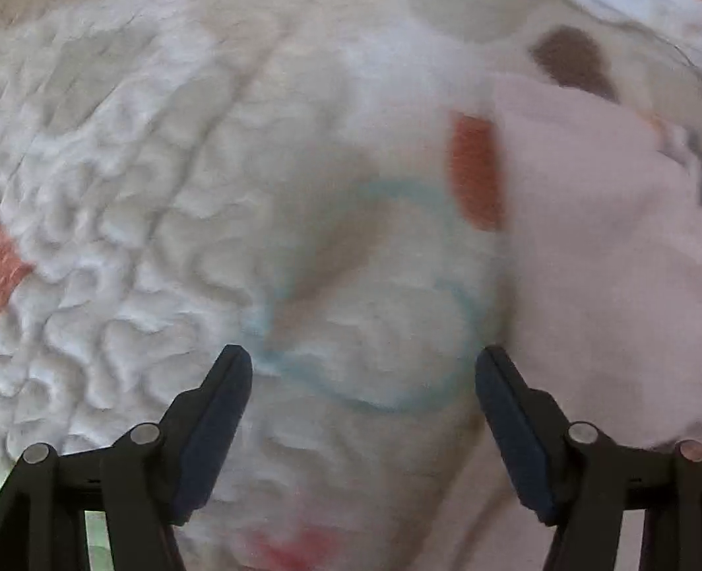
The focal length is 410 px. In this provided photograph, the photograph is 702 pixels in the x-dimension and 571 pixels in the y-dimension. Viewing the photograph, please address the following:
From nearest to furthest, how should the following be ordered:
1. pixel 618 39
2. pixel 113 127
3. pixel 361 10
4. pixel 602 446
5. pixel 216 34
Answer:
1. pixel 602 446
2. pixel 113 127
3. pixel 216 34
4. pixel 361 10
5. pixel 618 39

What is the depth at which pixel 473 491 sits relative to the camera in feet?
0.426

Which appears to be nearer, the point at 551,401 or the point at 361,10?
the point at 551,401

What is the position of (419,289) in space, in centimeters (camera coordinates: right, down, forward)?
(2.6, 0.2, 15.4)

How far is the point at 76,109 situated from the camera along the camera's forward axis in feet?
0.458

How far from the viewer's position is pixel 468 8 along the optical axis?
0.199 m

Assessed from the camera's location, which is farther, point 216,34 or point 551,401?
point 216,34

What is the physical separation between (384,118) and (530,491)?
158 millimetres

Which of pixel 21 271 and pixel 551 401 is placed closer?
pixel 551 401

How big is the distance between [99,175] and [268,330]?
0.304 ft

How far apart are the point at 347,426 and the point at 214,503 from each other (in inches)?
2.11

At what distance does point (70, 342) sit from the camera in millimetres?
119

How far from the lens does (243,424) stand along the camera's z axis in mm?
128

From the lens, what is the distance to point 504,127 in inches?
7.03

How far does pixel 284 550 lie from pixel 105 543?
0.212 feet

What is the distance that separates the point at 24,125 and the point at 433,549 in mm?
247

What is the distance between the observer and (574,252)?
15.7cm

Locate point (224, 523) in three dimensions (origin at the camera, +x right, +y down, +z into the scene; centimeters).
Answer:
(-4.2, 8.0, 11.4)

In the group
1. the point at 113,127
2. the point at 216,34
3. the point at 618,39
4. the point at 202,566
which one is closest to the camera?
the point at 202,566

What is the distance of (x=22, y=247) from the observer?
0.122 metres

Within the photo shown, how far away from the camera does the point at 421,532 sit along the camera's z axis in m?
0.127

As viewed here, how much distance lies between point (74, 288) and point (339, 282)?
0.101 m

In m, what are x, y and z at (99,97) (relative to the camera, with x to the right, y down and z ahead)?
(-0.115, -0.081, 0.143)
